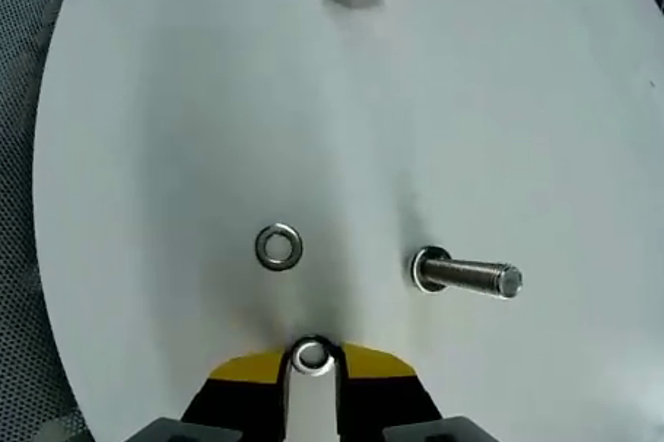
Query: Judging by the image, how wide do you think the small washer at pixel (283,231) is?
Result: 0.019 meters
Query: How much distance separates the camera from the small washer at pixel (283,231)?
Result: 0.128 meters
